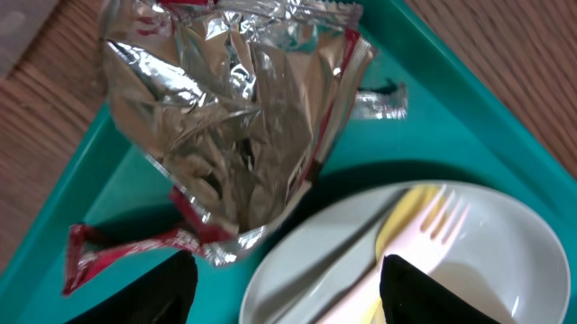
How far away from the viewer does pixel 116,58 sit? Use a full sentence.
Looking through the camera, pixel 116,58 is about 9.2 cm away.
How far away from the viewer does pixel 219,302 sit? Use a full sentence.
Looking through the camera, pixel 219,302 is about 18.4 cm away.
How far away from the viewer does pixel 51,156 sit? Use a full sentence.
Looking through the camera, pixel 51,156 is about 15.1 cm away.
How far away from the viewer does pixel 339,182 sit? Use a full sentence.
Looking through the camera, pixel 339,182 is about 15.4 cm away.
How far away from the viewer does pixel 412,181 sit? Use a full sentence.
Looking through the camera, pixel 412,181 is about 15.5 cm away.
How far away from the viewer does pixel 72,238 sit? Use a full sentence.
Looking through the camera, pixel 72,238 is about 15.6 cm away.
